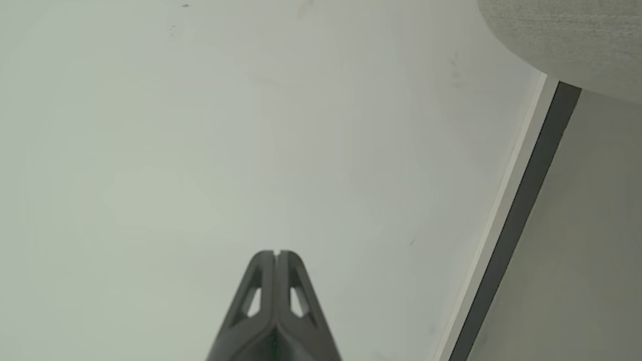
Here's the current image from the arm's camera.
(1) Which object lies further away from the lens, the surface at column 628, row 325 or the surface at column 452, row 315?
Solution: the surface at column 452, row 315
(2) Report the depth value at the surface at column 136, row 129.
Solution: roughly 59.9 cm
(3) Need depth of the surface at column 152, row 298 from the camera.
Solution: roughly 70.8 cm
